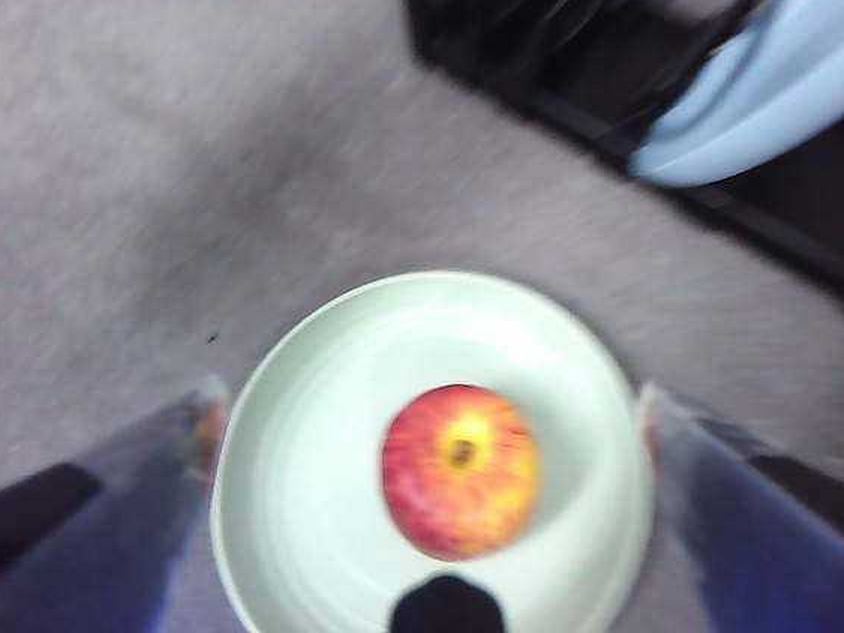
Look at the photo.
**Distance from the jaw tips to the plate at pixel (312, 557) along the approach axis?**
Around 13.0 centimeters.

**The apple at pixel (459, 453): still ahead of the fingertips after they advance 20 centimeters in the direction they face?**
Nope.

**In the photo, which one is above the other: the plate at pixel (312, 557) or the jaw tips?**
The jaw tips.

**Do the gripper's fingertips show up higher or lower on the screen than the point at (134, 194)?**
Lower.

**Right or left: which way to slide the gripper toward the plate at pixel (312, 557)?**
Left.

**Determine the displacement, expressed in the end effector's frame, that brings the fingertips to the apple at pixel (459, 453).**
1.0 centimeters to the right / 9.6 centimeters down / 11.3 centimeters forward.

